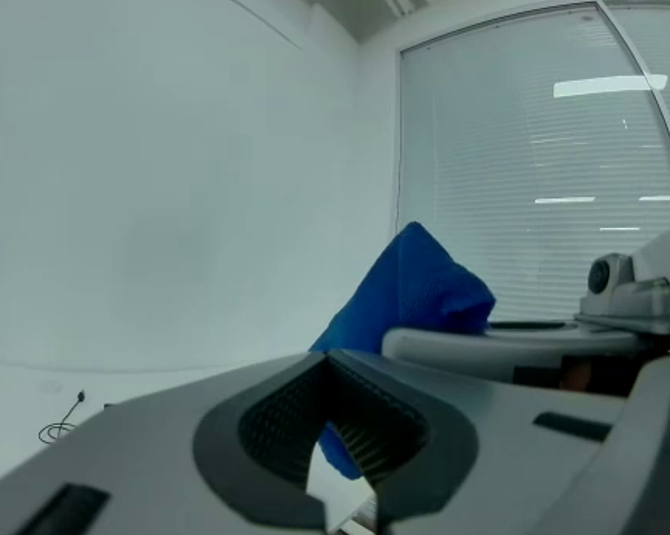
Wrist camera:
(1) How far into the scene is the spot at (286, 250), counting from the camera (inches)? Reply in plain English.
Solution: 35.6 inches, roughly.
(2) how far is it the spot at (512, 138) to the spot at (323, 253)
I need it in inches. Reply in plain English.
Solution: Best guess: 35.6 inches.
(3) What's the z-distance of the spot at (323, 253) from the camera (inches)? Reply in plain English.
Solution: 41.5 inches, roughly.
